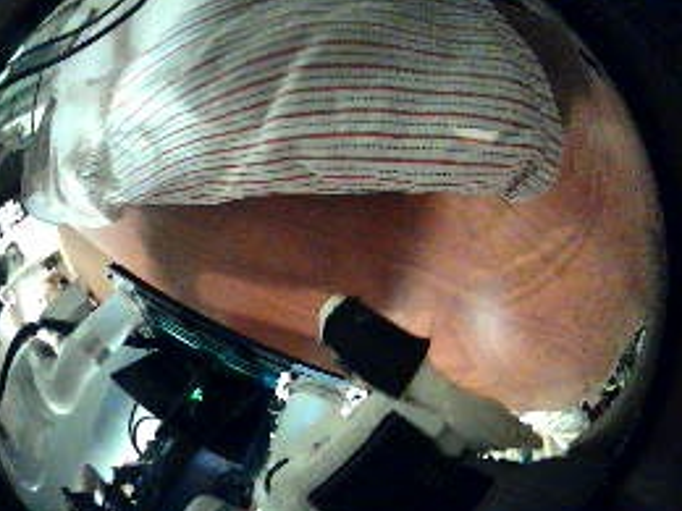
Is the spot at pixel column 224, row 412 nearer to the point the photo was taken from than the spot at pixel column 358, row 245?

No

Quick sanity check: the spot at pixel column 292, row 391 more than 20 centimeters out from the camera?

Yes

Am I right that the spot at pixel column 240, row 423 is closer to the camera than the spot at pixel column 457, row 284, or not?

No

